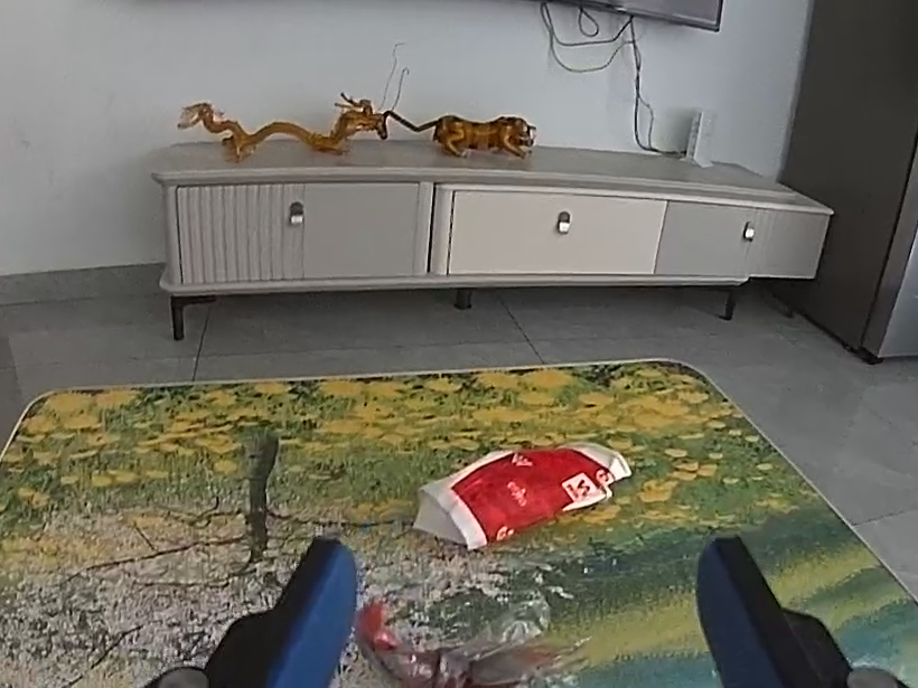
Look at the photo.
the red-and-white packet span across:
50 mm
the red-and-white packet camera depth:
399 mm
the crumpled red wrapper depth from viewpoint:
324 mm
